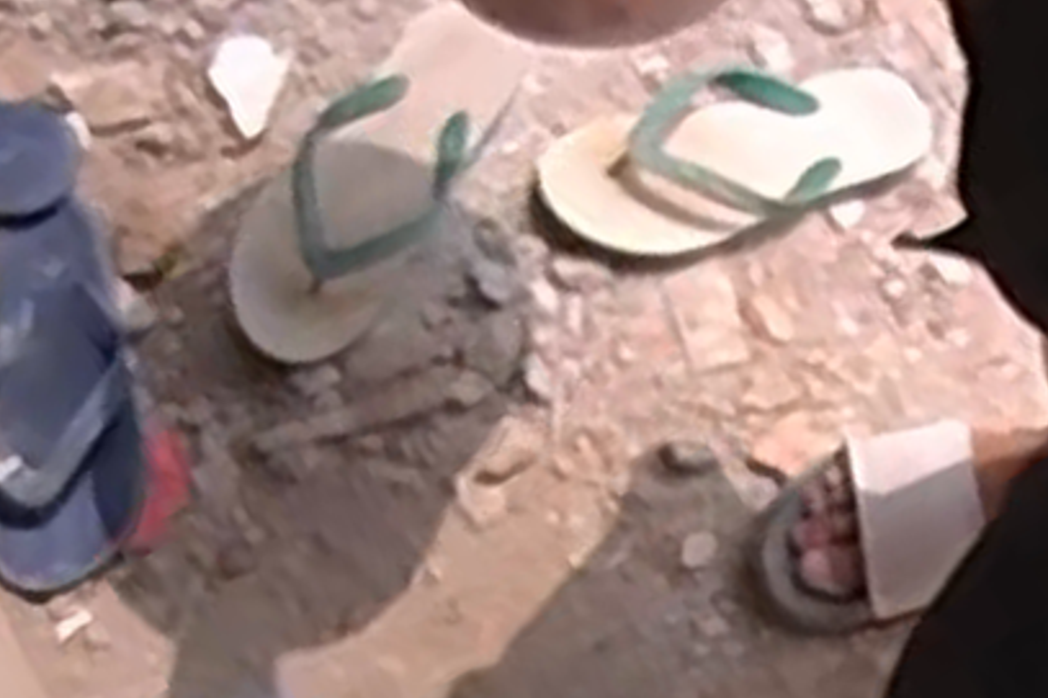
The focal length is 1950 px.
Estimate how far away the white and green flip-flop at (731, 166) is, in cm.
129.3
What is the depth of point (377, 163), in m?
1.252
